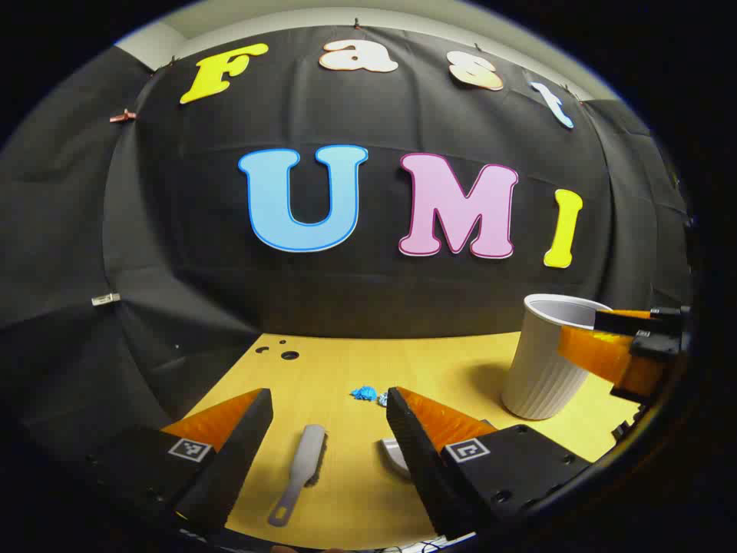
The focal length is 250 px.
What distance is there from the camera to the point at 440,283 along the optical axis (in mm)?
698

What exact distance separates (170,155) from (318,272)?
24.23 inches

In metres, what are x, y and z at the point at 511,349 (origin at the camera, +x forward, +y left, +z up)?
(0.689, -0.488, -0.264)

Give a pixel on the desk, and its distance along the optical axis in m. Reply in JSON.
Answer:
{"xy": [338, 368], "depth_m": 0.584}

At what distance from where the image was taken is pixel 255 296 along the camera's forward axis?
668 millimetres

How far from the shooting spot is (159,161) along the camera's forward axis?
456mm

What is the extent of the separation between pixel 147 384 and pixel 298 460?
595mm

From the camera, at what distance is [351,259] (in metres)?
0.65

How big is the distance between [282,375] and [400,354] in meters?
0.33

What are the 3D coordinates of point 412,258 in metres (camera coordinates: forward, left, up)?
(0.662, -0.121, 0.056)

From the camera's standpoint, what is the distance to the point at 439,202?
0.60 metres

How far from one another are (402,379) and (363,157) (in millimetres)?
619

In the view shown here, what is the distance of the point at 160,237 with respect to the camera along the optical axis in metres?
0.54

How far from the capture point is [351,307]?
70.6 centimetres

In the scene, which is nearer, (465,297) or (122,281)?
(122,281)

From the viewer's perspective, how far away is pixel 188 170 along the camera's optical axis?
49.2cm

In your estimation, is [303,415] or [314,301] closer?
[303,415]

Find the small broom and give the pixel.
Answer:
(303, 470)

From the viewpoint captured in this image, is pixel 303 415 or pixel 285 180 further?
pixel 285 180
